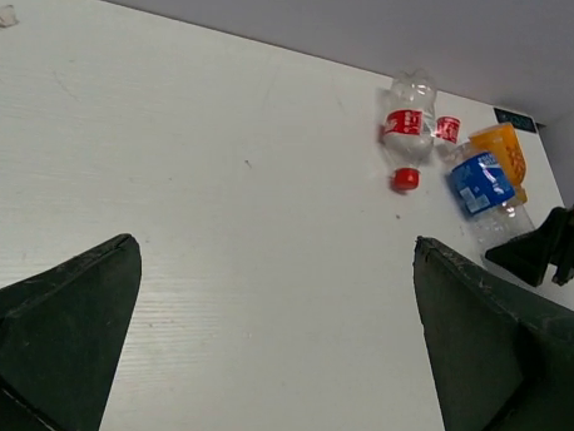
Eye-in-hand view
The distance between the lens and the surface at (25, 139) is 41.6 cm.
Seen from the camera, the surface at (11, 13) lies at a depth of 44.6 cm.
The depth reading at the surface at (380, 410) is 50.1 cm.
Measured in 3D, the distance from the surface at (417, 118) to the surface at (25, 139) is 43.4 cm.
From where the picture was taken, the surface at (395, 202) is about 61.5 cm away.
